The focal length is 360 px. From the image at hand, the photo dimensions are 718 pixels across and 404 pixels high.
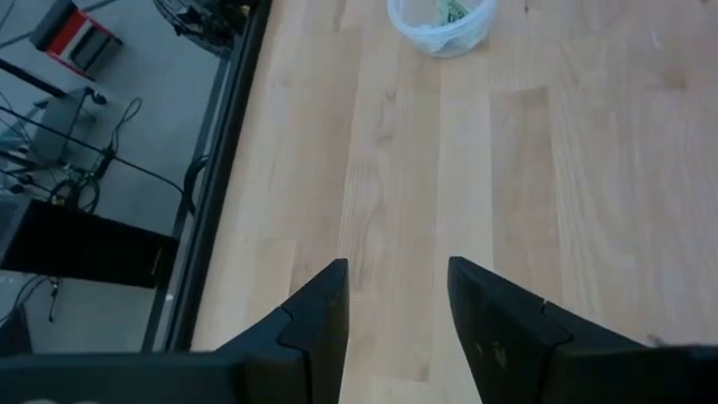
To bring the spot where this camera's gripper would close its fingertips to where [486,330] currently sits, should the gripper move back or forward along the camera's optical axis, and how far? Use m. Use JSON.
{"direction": "back", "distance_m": 0.029}

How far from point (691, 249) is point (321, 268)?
281mm

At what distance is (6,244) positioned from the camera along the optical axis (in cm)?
117.9

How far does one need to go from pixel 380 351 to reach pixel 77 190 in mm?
2558

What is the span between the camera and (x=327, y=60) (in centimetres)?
43.8

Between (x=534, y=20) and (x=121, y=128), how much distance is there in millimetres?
2569

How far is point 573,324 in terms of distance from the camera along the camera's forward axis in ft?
0.213

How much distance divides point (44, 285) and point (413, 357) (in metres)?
2.543

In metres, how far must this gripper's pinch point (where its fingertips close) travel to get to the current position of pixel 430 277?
0.202

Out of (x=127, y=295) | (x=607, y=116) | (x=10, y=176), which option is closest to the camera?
(x=607, y=116)

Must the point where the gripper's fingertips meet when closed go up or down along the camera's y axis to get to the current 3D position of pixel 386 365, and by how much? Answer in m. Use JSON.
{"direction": "down", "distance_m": 0.110}

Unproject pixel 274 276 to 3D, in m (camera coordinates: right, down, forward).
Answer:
(-0.089, 0.071, 0.366)

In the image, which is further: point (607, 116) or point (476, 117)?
point (476, 117)

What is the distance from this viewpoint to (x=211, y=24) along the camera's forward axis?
153.7 centimetres

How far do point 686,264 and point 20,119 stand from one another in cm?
342.2

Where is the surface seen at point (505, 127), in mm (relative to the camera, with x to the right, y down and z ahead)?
(126, -69, 318)

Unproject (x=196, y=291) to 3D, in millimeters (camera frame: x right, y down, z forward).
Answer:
(-180, 92, 394)

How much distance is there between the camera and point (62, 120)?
237.1 cm

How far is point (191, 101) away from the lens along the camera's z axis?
6.688 feet

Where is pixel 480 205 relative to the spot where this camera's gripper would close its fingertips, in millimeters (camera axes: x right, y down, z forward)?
(89, -19, 195)

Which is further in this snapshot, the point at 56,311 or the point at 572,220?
the point at 56,311

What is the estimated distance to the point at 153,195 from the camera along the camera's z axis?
6.246ft

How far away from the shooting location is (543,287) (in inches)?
10.47

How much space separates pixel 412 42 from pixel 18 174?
2.998 metres

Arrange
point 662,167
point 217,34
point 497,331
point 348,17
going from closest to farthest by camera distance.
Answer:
point 497,331, point 662,167, point 348,17, point 217,34

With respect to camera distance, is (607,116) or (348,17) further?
(348,17)

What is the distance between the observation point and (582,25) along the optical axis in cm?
32.0
